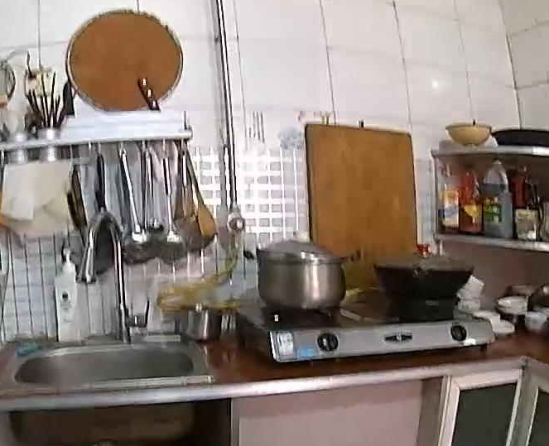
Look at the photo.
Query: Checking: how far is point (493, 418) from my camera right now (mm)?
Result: 1332 mm.
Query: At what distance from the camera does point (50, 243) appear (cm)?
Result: 149.2 cm.
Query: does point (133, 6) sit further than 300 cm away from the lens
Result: No.
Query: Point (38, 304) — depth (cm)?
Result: 147.4 cm.
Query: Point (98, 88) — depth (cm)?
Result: 153.1 cm.
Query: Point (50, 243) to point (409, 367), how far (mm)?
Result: 1121 mm.
